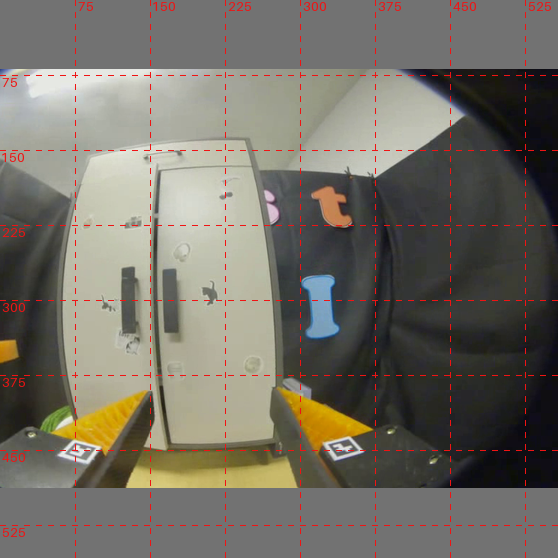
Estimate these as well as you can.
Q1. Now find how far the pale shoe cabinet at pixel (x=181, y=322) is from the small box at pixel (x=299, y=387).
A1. Roughly 42.2 cm.

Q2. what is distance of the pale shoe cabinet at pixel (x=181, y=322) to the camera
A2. Roughly 42.6 cm.

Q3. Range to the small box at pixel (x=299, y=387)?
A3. Roughly 61.1 cm.

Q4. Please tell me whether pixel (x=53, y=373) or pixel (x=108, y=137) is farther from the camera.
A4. Pixel (x=108, y=137).

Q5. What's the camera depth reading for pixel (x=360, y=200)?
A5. Roughly 117.4 cm.

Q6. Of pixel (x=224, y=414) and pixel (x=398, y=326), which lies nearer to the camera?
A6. Pixel (x=224, y=414).

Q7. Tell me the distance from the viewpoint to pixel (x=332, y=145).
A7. Roughly 162.3 cm.

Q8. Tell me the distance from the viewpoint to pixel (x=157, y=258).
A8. Roughly 44.6 cm.

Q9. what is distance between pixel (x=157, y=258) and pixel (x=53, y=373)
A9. Roughly 100.2 cm.

